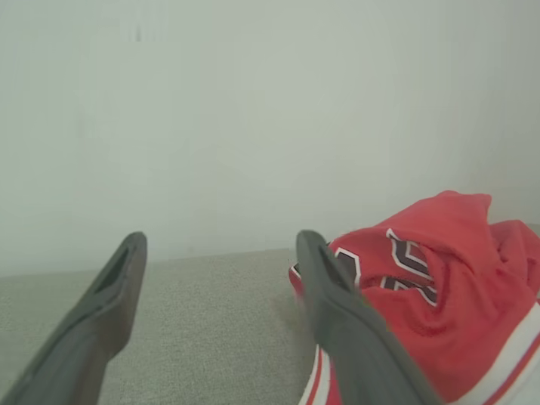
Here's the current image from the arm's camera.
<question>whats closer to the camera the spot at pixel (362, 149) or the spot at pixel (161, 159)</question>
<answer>the spot at pixel (161, 159)</answer>
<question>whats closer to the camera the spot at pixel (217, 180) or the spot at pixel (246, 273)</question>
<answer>the spot at pixel (246, 273)</answer>
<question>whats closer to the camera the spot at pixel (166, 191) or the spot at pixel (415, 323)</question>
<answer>the spot at pixel (415, 323)</answer>
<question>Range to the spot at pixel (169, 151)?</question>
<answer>51.9 centimetres</answer>
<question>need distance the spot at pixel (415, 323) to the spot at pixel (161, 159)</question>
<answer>41.6 centimetres</answer>
